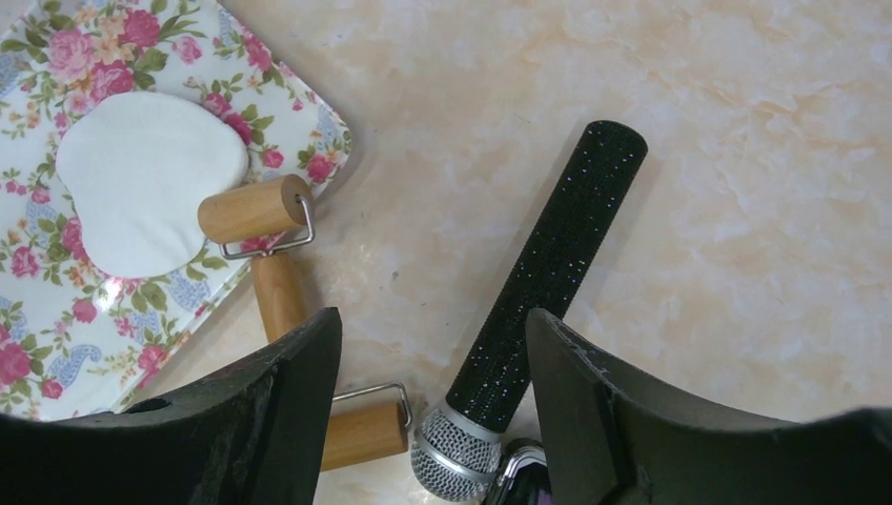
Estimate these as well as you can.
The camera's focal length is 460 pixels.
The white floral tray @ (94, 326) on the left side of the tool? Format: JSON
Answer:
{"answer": true}
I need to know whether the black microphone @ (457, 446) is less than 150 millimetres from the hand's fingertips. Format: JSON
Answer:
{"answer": true}
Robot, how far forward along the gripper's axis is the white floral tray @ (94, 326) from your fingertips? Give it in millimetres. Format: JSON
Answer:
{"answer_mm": 71}
